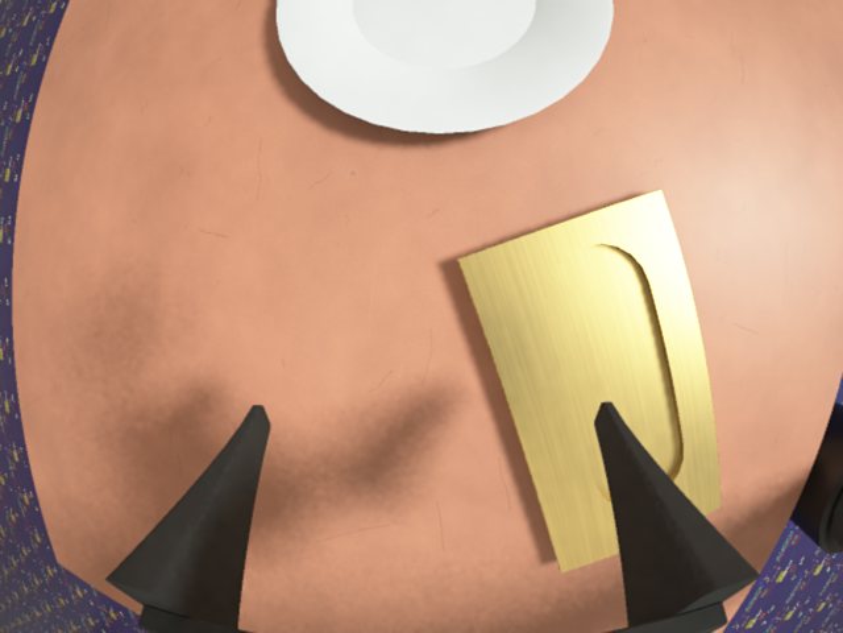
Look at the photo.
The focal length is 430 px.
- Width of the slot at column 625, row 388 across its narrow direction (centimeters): 4.5
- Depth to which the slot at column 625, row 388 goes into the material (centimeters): 0.4
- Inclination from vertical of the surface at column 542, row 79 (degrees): 75
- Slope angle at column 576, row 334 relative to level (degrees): 0
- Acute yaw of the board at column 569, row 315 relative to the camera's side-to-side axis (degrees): 70
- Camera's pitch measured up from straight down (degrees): 10
